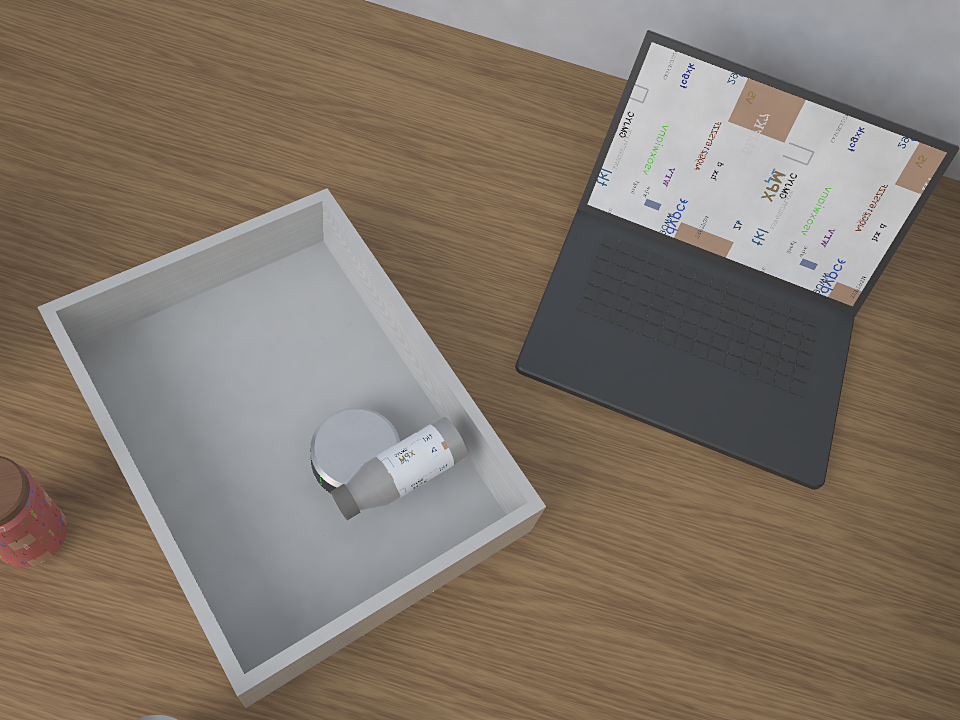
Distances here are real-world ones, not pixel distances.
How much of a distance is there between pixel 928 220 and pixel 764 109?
337 mm

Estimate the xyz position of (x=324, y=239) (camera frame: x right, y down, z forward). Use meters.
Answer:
(-0.170, -0.132, 0.986)

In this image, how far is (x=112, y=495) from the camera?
2.735ft

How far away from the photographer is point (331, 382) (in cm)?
91.4

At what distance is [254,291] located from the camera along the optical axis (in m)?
0.950

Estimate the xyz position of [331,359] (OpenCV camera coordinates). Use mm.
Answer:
(-152, -1, 926)

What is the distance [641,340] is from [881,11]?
1.500ft

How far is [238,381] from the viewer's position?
90.1cm

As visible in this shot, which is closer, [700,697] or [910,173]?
[700,697]

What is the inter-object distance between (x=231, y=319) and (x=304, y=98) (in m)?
0.317

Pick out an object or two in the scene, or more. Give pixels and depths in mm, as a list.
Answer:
- bottle (401, 468): 800 mm

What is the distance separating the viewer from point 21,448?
0.842 meters

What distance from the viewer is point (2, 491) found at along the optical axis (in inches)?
27.60

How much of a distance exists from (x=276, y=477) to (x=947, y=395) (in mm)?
742

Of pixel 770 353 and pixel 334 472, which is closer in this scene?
pixel 334 472

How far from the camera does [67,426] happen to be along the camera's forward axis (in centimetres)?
85.8

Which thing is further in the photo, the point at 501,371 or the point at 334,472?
the point at 501,371

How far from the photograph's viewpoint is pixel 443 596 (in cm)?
83.4
